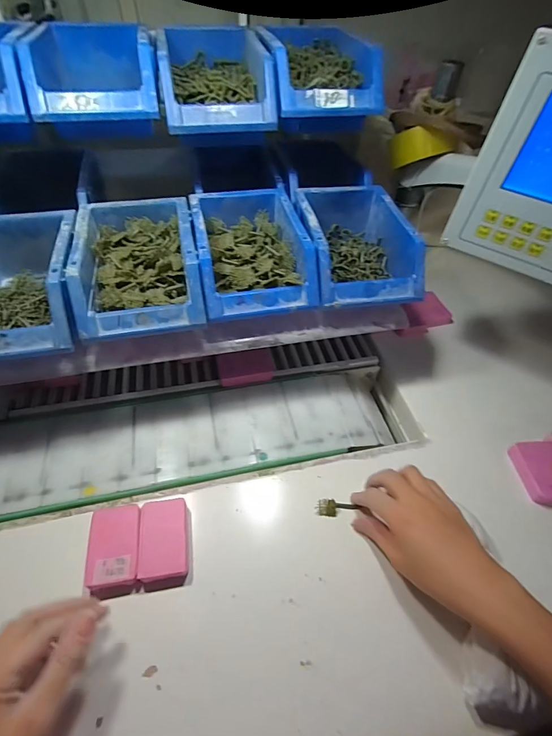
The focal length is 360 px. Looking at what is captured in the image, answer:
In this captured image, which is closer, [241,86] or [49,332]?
[49,332]

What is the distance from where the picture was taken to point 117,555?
0.343m

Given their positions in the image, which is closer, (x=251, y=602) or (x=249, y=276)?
(x=251, y=602)

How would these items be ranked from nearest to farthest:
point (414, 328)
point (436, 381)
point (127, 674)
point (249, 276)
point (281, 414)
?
point (127, 674), point (249, 276), point (281, 414), point (436, 381), point (414, 328)

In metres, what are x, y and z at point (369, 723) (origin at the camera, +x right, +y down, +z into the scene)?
(0.074, 0.283, 0.289)

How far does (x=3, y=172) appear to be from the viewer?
50.2cm

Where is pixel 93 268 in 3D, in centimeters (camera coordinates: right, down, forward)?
(-19.7, -10.7, 39.1)

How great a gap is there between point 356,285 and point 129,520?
1.122 feet

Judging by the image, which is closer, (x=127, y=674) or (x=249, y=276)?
(x=127, y=674)

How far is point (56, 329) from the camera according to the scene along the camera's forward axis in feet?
1.108

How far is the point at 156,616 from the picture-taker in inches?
12.88

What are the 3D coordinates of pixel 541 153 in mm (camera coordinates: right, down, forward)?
(246, -199, 337)

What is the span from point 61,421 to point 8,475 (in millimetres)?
78

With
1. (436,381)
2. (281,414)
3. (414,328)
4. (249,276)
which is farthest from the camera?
(414,328)

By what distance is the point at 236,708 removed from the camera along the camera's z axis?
29.2 centimetres

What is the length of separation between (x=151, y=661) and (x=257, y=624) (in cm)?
9.2

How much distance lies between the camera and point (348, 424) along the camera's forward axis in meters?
0.456

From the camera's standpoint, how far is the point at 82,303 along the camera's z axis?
0.349 meters

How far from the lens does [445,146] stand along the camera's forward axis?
531mm

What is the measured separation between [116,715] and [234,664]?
96 mm

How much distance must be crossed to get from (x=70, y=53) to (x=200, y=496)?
56.2cm

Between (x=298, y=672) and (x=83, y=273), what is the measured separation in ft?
1.333

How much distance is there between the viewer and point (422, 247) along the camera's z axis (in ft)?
1.337
